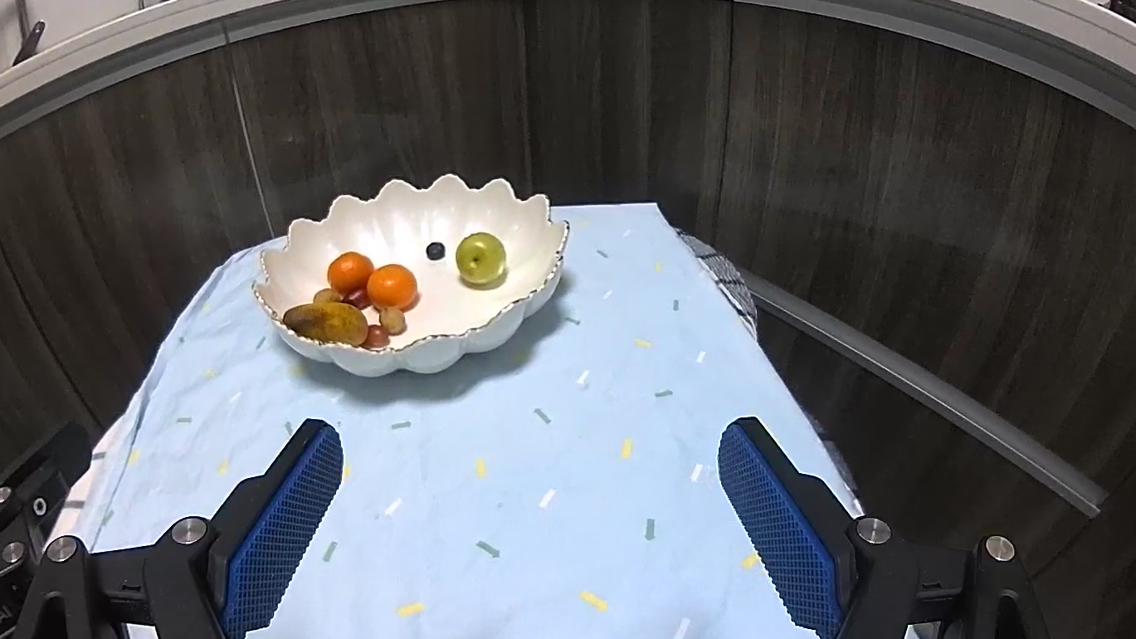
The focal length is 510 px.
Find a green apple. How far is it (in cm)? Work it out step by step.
Pixel: (482, 260)
Edge pixels: (474, 232), (487, 284)
Apparent span = sqrt((487 - 474)^2 + (284 - 232)^2) = 54 px
True span ≈ 4.9 cm
Distance = focal length * true span / apparent span = 510 * 4.9 / 54 = 46.3 cm
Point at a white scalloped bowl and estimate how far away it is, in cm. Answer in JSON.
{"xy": [390, 215], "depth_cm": 54.8}
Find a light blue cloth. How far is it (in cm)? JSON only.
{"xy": [528, 552], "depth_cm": 26.3}
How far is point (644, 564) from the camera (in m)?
0.249
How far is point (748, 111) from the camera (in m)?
0.488
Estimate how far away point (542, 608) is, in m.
0.231
